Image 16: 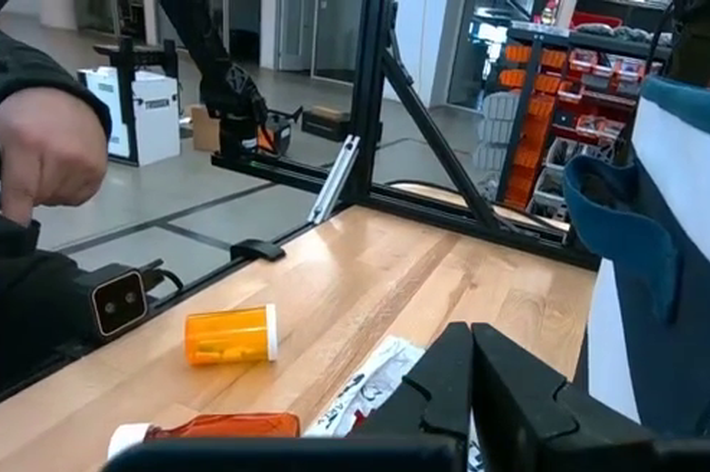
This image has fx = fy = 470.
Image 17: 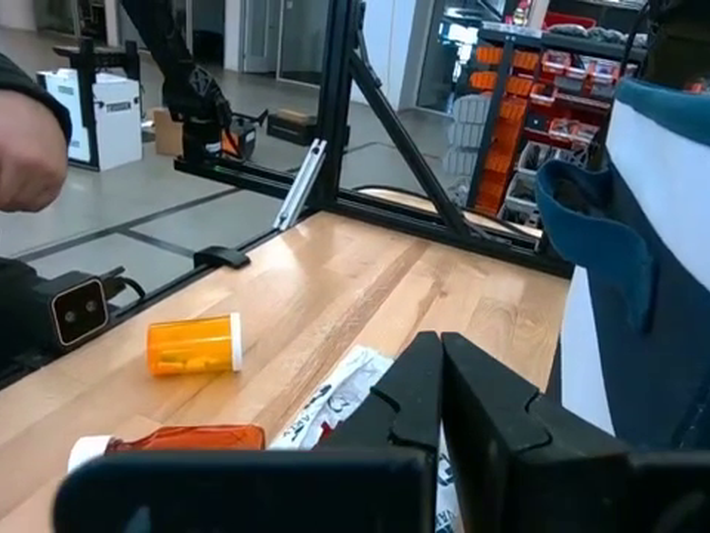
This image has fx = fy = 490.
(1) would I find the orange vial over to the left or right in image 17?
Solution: left
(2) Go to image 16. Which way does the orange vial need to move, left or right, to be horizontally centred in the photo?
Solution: right
